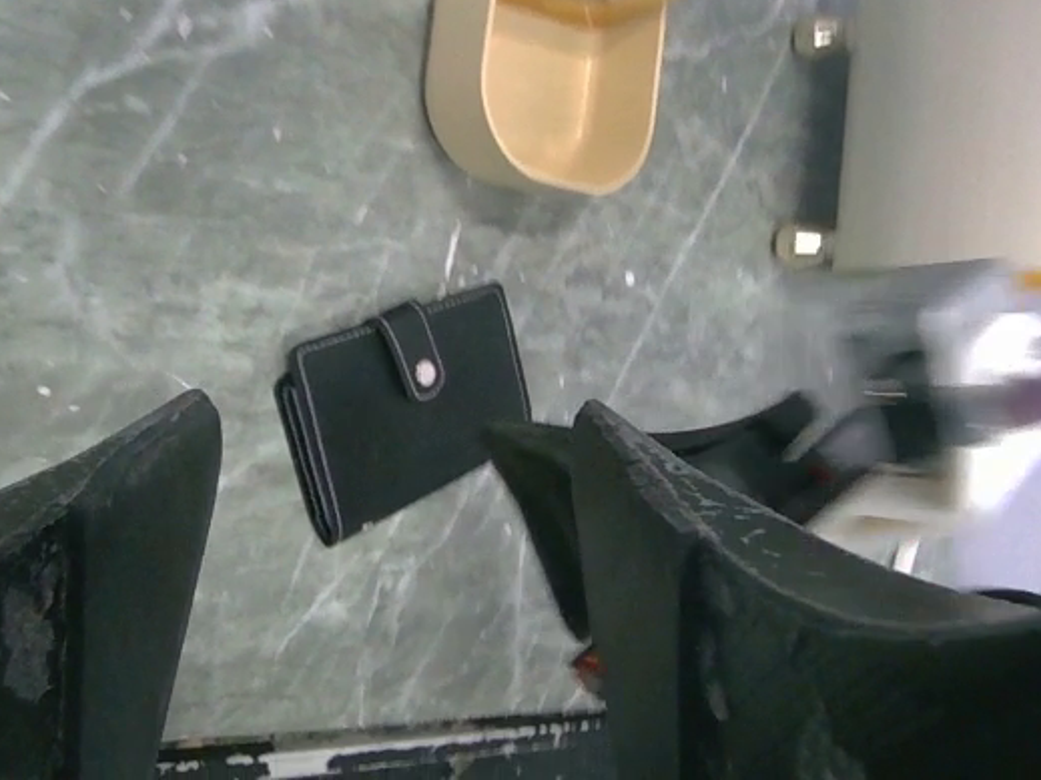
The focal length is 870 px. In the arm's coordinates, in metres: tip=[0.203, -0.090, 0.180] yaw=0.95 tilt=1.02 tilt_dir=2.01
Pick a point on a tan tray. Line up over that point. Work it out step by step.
Tan tray: at (540, 87)
Where the gripper would land: (83, 333)
Gap right in the picture ≈ 0.199 m
Gap up in the picture ≈ 0.105 m
Picture right, in the arm's axes = (cos(yaw), sin(yaw)) = (cos(0.95), sin(0.95)) = (0.582, 0.813)
Picture up, in the arm's axes = (-sin(yaw), cos(yaw)) = (-0.813, 0.582)
Move = gap right × picture right + gap up × picture up = 0.199 × (0.582, 0.813) + 0.105 × (-0.813, 0.582) = (0.030, 0.223) m
Target = tip + move = (0.203, -0.090) + (0.030, 0.223) = (0.233, 0.133) m
Distance to move = √(0.030² + 0.223²) = 0.225 m
Lined up before the move (within 0.02 m)? 0.225 ≥ 0.02, so no
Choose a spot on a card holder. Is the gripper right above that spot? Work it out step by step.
Card holder: at (398, 383)
Where the gripper would land: (83, 333)
Gap right in the picture ≈ 0.115 m
Gap up in the picture ≈ -0.023 m
Picture right, in the arm's axes = (cos(yaw), sin(yaw)) = (cos(0.95), sin(0.95)) = (0.582, 0.813)
Picture up, in the arm's axes = (-sin(yaw), cos(yaw)) = (-0.813, 0.582)
Move = gap right × picture right + gap up × picture up = 0.115 × (0.582, 0.813) + (-0.023) × (-0.813, 0.582) = (0.086, 0.080) m
Target = tip + move = (0.203, -0.090) + (0.086, 0.080) = (0.289, -0.010) m
Distance to move = √(0.086² + 0.080²) = 0.117 m
Lined up (within 0.02 m)? 0.117 ≥ 0.02, so no
